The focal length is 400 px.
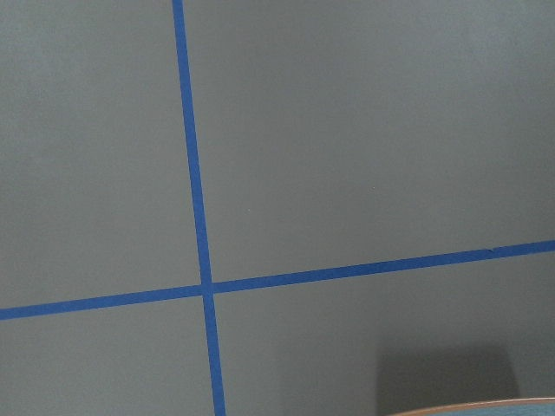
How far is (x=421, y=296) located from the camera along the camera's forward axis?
376 millimetres

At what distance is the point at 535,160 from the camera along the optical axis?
0.386m

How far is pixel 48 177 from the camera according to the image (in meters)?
0.388

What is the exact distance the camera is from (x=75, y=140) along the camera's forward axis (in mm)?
391

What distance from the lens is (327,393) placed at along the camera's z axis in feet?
1.212

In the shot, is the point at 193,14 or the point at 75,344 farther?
the point at 193,14

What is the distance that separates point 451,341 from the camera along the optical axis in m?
0.372

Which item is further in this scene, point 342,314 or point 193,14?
point 193,14

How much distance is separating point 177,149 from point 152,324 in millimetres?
167

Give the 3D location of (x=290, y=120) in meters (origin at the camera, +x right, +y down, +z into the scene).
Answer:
(0.012, -0.087, 0.391)

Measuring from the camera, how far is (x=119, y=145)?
0.390 metres

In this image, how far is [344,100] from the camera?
0.392 m

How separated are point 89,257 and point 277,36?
28.1 centimetres

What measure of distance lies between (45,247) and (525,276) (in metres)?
0.454

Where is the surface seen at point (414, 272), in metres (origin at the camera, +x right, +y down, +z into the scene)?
(0.128, 0.059, 0.378)

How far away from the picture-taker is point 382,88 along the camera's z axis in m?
0.392

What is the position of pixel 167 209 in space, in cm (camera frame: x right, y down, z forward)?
(-10.5, 0.0, 38.5)

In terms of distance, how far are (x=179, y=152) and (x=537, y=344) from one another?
15.03 inches

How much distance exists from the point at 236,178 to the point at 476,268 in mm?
242

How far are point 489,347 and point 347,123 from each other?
0.248 meters
